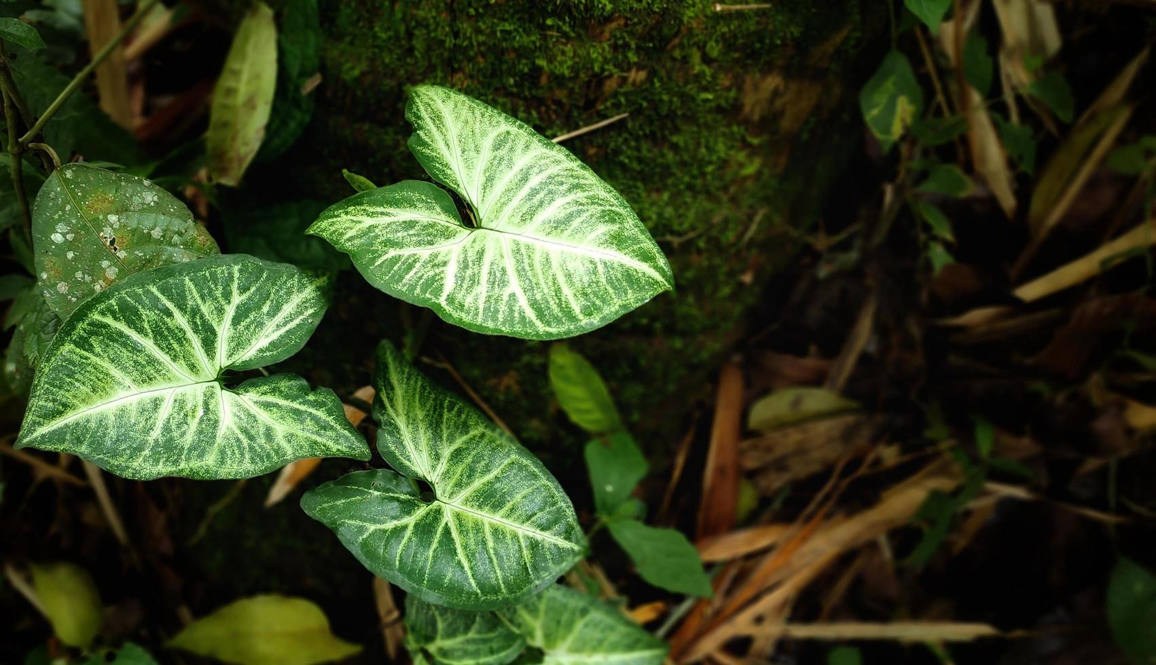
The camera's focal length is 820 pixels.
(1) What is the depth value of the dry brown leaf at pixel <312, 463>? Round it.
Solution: 13 in
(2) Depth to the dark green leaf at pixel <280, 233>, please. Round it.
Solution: 11 in
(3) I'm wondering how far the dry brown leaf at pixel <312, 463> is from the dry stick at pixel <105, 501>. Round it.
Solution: 4 in
